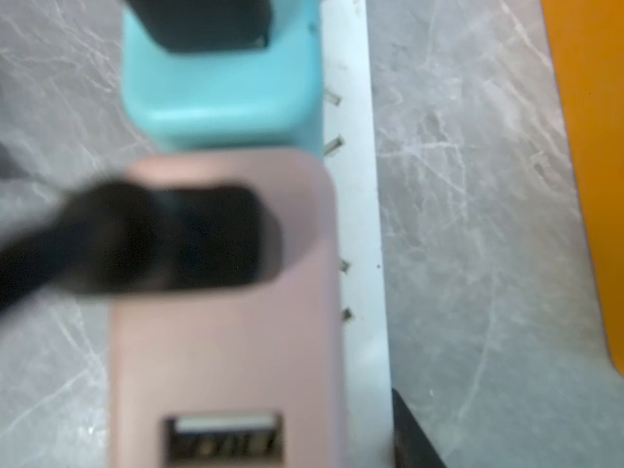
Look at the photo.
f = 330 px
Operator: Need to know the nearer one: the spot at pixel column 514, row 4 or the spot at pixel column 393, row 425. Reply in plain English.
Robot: That would be the spot at pixel column 393, row 425.
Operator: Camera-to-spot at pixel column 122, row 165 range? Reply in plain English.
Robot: The spot at pixel column 122, row 165 sits about 110 millimeters away.
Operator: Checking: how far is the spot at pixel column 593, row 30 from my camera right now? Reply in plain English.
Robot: Around 98 millimeters.
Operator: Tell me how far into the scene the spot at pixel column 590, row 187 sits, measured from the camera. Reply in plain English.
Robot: It's about 105 millimeters away.
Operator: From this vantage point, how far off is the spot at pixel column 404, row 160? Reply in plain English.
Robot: Around 110 millimeters.
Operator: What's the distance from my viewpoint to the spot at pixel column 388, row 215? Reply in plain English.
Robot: 109 millimeters.
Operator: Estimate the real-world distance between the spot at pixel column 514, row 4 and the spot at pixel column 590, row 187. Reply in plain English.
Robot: Straight line: 67 millimeters.
